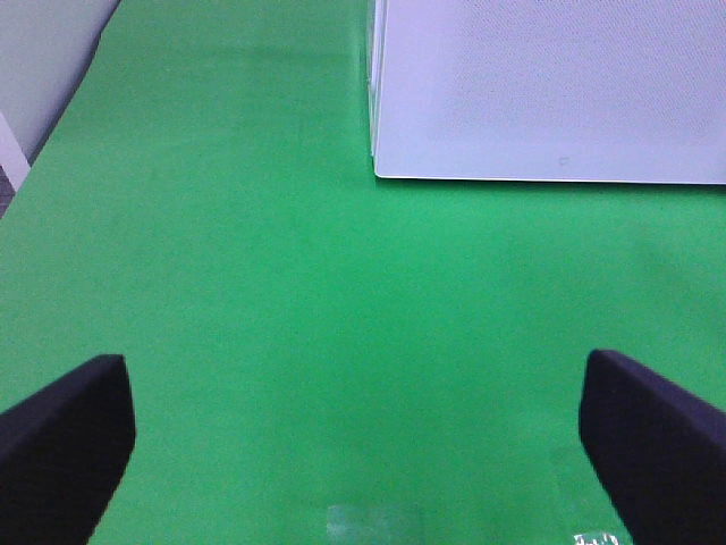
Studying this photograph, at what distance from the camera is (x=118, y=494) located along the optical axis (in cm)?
35.4

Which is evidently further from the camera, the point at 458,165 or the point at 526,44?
the point at 458,165

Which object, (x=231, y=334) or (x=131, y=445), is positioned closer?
(x=131, y=445)

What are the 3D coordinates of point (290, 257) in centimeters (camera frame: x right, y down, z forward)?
(-6.2, 0.8, 49.2)

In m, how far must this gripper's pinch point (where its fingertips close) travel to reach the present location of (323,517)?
0.259

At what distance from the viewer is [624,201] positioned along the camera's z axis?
1.770ft

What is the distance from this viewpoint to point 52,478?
9.1 cm

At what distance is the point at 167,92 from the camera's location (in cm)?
68.5

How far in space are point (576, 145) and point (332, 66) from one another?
344mm

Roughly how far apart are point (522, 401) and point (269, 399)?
0.584ft

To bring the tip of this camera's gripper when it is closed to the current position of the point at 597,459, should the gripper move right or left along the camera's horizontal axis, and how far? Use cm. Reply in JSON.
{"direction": "right", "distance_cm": 4.8}

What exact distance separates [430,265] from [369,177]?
0.131m

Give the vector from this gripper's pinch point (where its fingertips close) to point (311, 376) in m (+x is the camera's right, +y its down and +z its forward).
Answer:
(-0.036, 0.062, 0.289)

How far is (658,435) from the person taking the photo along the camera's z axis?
3.75 inches

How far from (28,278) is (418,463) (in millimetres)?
357

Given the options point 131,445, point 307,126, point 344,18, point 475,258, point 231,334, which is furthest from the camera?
point 344,18

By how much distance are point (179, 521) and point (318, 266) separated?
219 mm

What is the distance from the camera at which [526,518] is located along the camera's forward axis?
1.121ft

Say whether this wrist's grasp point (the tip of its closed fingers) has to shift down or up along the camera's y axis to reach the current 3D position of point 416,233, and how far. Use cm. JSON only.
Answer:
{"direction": "up", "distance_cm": 4.5}

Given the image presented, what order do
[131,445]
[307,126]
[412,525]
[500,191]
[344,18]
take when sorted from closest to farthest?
[131,445], [412,525], [500,191], [307,126], [344,18]

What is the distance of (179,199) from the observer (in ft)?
1.801

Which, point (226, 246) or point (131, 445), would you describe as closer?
point (131, 445)

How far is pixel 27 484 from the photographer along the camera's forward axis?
0.277 feet

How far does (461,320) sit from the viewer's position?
0.443 m

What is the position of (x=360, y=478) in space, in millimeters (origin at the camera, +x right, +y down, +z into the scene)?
(0, 147, 359)

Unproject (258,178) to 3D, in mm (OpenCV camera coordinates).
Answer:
(-105, -70, 569)

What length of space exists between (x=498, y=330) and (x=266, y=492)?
205mm
